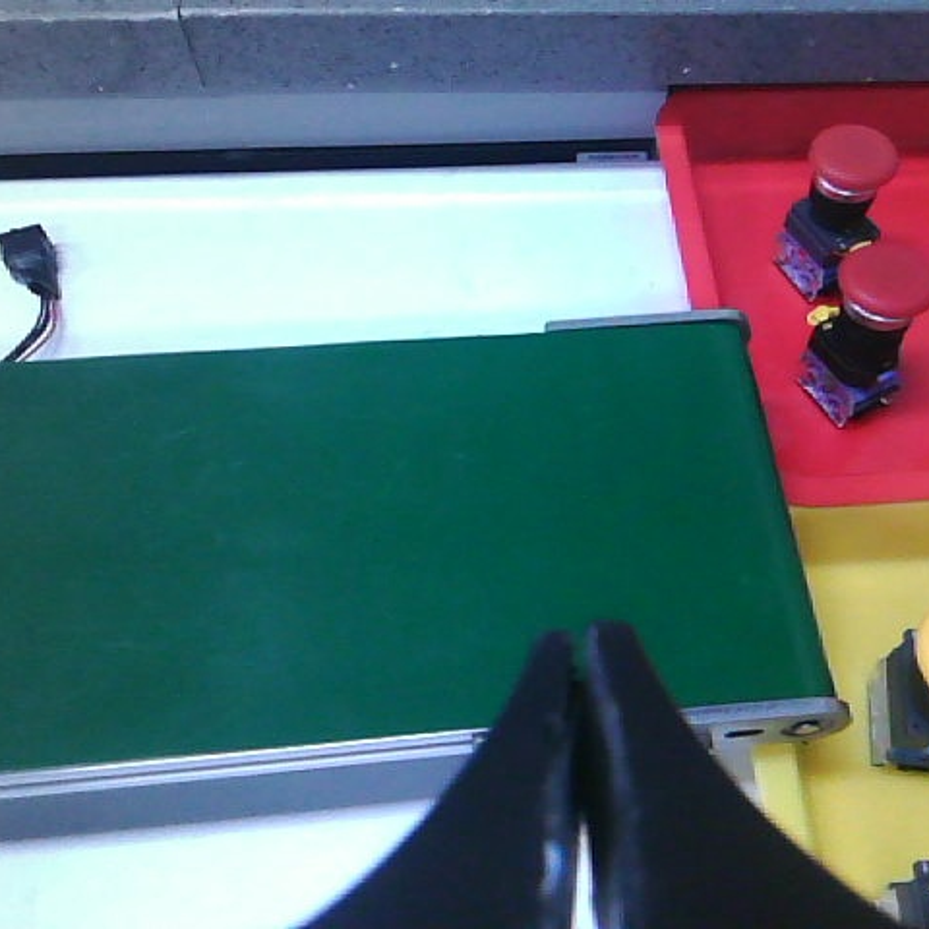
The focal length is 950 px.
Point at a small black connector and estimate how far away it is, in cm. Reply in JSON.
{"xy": [29, 256], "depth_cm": 44.9}
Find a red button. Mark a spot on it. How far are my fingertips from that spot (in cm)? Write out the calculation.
Where the fingertips would meet: pixel (600, 703), depth ~ 11.7 cm
Red button: pixel (850, 155), depth ~ 40.9 cm
Forward = object depth - fingertip depth = 40.9 - 11.7 = 29.2 cm
Right of the fingertips ~ 11.4 cm
Down from the fingertips ~ -15.4 cm
Total distance = sqrt(forward**2 + right**2 + down**2) = sqrt(29.2**2 + 11.4**2 + (-15.4)**2) = 34.9 cm
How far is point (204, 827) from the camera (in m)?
0.325
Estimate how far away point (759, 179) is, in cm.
51.3
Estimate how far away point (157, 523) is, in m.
0.312
